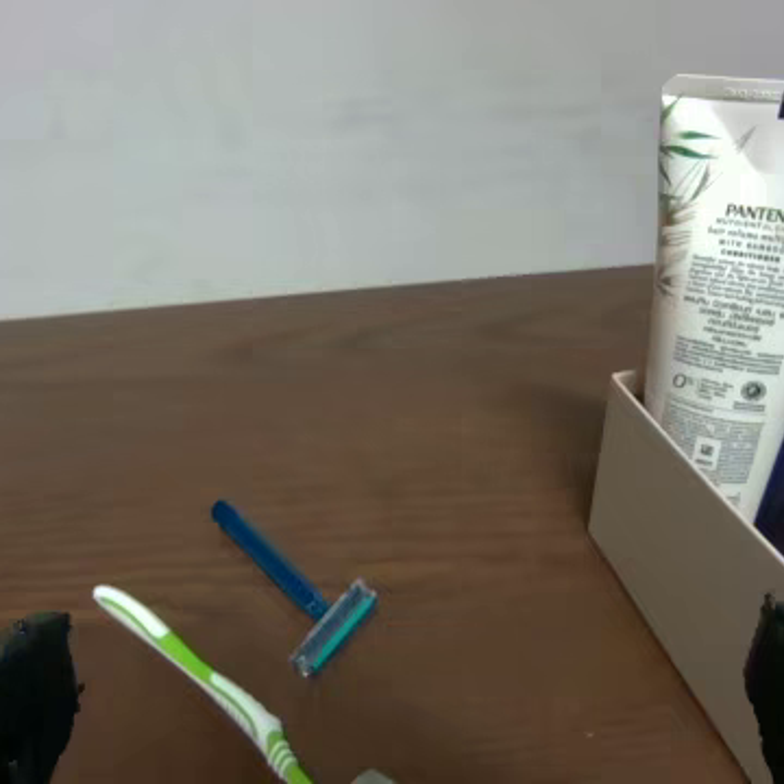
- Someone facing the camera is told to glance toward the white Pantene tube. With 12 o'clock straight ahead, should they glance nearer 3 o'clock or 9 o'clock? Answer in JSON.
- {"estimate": "9 o'clock"}
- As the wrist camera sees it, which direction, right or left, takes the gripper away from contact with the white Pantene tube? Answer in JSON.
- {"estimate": "left"}
